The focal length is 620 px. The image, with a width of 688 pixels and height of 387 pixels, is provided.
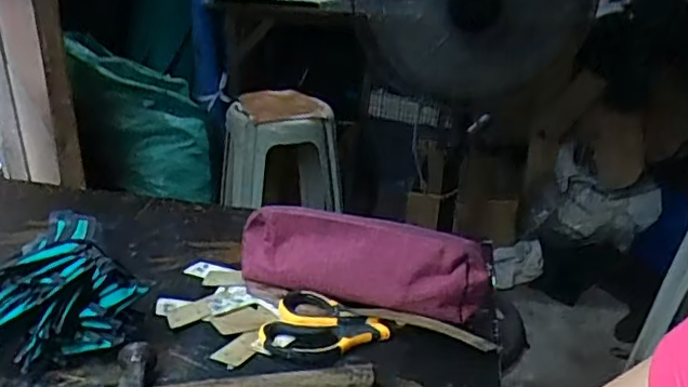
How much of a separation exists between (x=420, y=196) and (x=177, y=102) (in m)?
0.896

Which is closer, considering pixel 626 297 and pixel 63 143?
pixel 63 143

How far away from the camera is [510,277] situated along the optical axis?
1755mm

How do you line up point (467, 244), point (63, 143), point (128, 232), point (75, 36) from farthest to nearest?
point (75, 36) > point (63, 143) > point (128, 232) > point (467, 244)

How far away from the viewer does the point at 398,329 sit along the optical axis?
532 mm

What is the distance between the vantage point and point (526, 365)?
156.4 cm

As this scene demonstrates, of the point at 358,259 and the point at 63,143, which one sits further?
the point at 63,143

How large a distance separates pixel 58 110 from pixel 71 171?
0.485 ft

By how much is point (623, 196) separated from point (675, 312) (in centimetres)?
51.3

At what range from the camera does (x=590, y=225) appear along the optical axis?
1.773m

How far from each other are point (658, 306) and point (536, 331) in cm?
37.2

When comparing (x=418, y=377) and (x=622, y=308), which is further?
(x=622, y=308)

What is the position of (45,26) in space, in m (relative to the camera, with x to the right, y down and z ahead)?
(-0.637, -0.357, 1.324)

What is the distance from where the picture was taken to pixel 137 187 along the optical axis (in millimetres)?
1935

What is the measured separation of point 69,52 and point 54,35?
2.033 feet

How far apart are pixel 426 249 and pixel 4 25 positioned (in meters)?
2.093

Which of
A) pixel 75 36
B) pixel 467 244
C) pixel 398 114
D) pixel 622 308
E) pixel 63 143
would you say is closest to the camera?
pixel 467 244

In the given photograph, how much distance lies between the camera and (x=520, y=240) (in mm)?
1820

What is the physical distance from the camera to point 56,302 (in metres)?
0.490

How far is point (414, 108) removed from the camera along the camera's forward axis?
206.3cm

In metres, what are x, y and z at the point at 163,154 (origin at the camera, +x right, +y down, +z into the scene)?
(-0.561, -0.123, 1.930)

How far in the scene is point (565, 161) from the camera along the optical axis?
1.785 meters

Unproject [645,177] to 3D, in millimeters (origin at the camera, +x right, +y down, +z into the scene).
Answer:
(818, -43, 1683)
